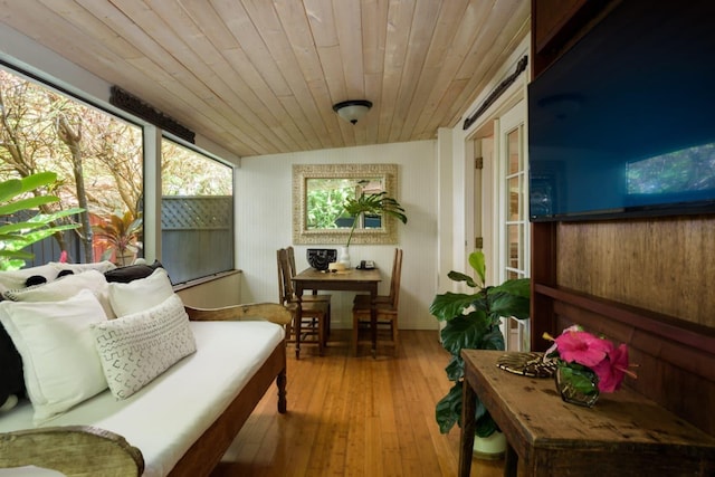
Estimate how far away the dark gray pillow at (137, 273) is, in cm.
197.2
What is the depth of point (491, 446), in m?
1.867
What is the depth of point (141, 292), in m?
1.764
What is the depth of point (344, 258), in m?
4.105
